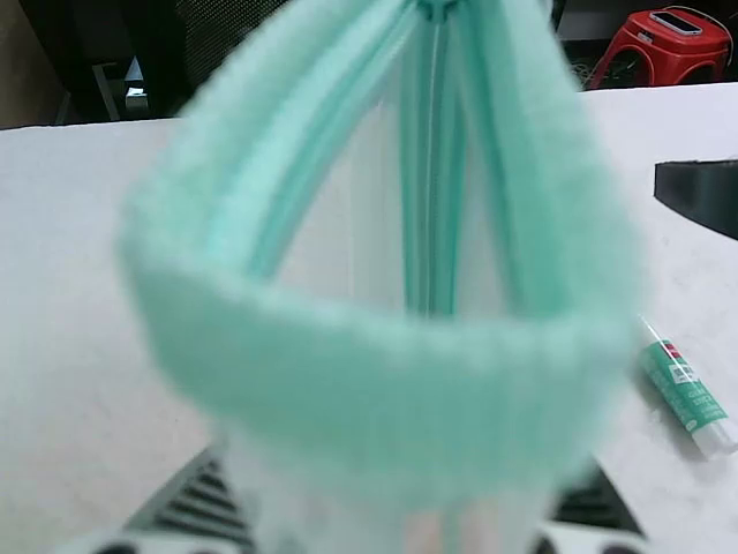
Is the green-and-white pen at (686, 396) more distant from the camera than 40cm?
no

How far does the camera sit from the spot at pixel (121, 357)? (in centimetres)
28cm

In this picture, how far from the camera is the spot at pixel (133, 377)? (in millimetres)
268mm

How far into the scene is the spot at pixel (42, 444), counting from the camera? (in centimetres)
24cm

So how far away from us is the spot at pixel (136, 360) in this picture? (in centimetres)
28cm

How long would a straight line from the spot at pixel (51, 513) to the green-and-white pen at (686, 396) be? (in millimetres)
295mm

